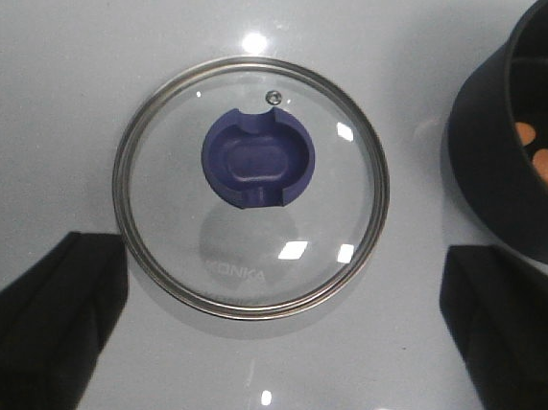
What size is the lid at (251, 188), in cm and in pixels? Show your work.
True span ≈ 17.4 cm
Edge pixels: (128, 127), (371, 248)
Span in pixels = √((371 − 128)² + (248 − 127)²) = 271 px
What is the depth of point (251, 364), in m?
0.277
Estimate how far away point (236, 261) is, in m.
0.293
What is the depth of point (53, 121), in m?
0.304
